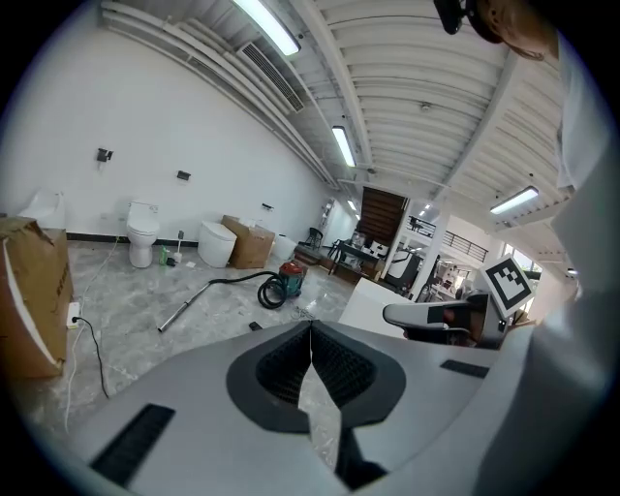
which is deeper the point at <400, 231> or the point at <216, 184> the point at <400, 231>
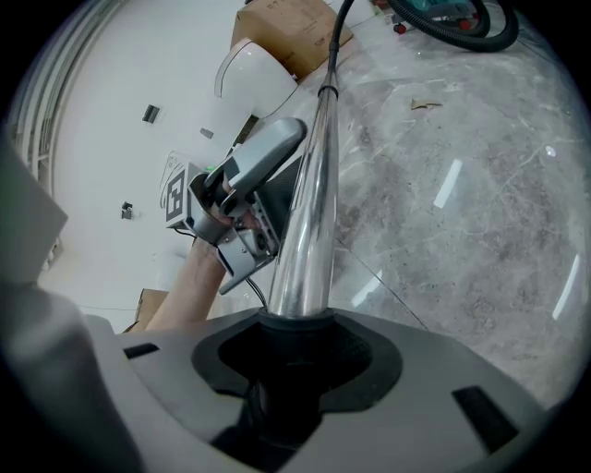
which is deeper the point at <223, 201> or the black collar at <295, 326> the point at <223, 201>
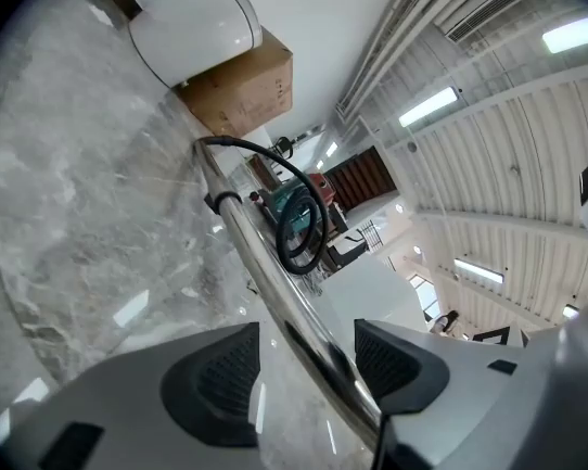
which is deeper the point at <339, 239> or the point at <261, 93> the point at <339, 239>
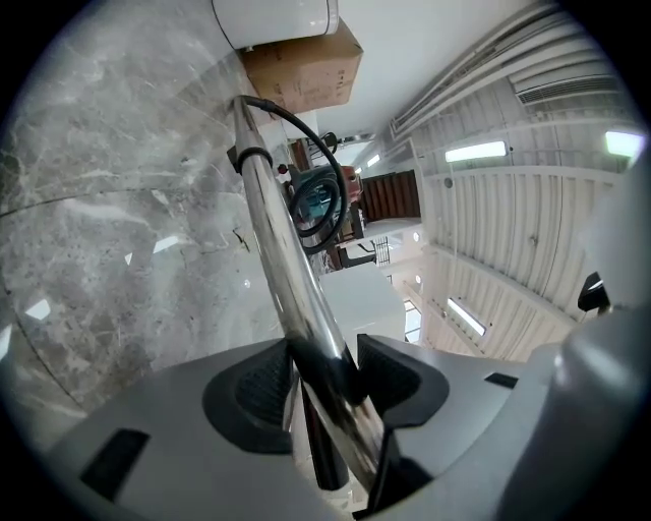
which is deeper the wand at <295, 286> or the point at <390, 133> the point at <390, 133>
